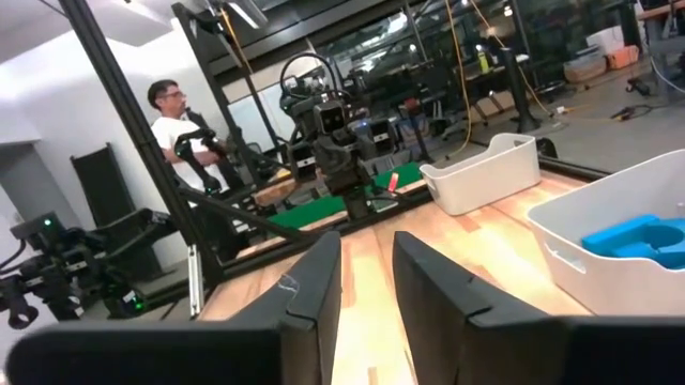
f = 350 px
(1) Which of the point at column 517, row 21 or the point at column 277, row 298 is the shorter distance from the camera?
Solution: the point at column 277, row 298
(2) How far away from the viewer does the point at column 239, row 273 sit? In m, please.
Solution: Roughly 0.8 metres.
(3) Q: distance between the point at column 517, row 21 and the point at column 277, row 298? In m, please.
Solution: About 5.5 metres.
